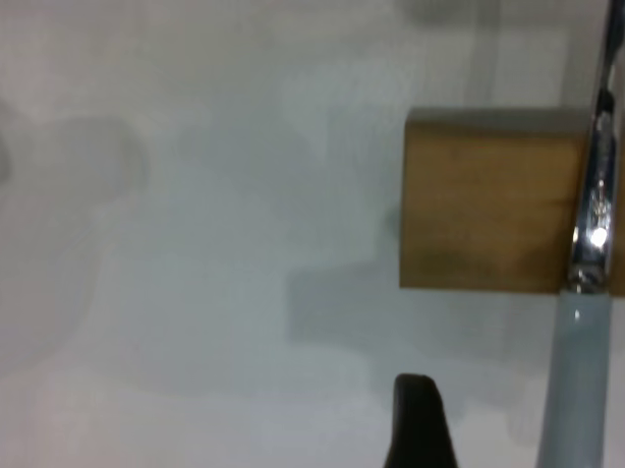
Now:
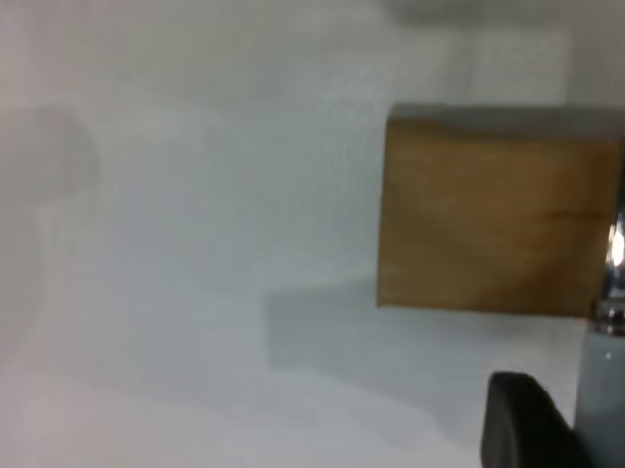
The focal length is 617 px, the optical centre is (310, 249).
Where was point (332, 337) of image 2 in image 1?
[358, 316]
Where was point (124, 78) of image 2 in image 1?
[172, 91]
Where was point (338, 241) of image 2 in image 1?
[362, 229]
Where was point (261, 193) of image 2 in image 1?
[292, 188]
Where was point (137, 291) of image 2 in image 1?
[184, 278]
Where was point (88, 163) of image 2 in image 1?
[140, 166]
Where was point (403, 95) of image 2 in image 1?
[417, 98]
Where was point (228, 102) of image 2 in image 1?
[263, 108]
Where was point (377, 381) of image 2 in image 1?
[399, 355]
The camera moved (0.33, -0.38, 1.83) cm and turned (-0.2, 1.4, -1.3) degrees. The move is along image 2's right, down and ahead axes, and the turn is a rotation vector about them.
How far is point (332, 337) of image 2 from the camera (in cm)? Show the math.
In image 1: (358, 316)
Lens distortion: small
With the camera's turn undone = (358, 316) rotated by (0.2, -1.4, 1.3) degrees = (341, 315)
Parallax in y = 315 − 337 = -22 px
Pixels from centre = 315 − 249 = 66 px
Depth = (focal length × move down − pixels from centre × move ahead) / parallax = (617 × (-0.38) − 66 × 1.83) / (-22) = (-234.46 − 120.78) / (-22) = -355.24 / (-22) = 16.1 cm
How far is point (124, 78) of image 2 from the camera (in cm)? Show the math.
In image 1: (172, 91)
Lens distortion: small
With the camera's turn undone = (172, 91) rotated by (0.2, -1.4, 1.3) degrees = (160, 85)
Parallax in x = 160 − 124 = 36 px
Pixels from centre = 160 − 310 = -150 px
Depth = (focal length × move right − pixels from centre × move ahead) / parallax = (617 × 0.33 − (-150) × 1.83) / 36 = (203.61 − (-274.5)) / 36 = 478.11 / 36 = 13.3 cm
